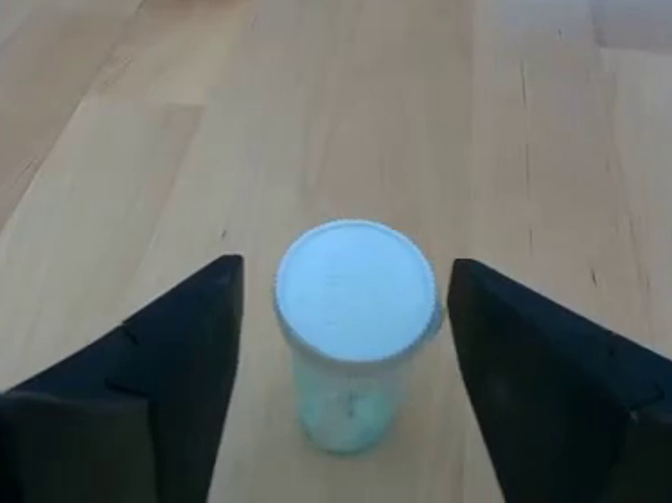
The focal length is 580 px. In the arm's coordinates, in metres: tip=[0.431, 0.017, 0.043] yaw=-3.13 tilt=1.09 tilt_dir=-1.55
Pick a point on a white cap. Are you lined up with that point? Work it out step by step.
White cap: at (356, 293)
Going straight down, the gripper lands at: (350, 287)
Gap right in the picture ≈ 0.000 m
Gap up in the picture ≈ -0.008 m
Picture right, in the arm's axes = (cos(yaw), sin(yaw)) = (cos(-3.13), sin(-3.13)) = (-1.000, -0.012)
Picture up, in the arm's axes = (-sin(yaw), cos(yaw)) = (0.012, -1.000)
Move = gap right × picture right + gap up × picture up = 0.000 × (-1.000, -0.012) + (-0.008) × (0.012, -1.000) = (0.000, 0.008) m
New position = tip + move = (0.431, 0.017) + (0.000, 0.008) = (0.431, 0.025) m
Length of the move = √(0.000² + 0.008²) = 0.008 m
Lined up (within 0.02 m)? 0.008 < 0.02, so yes
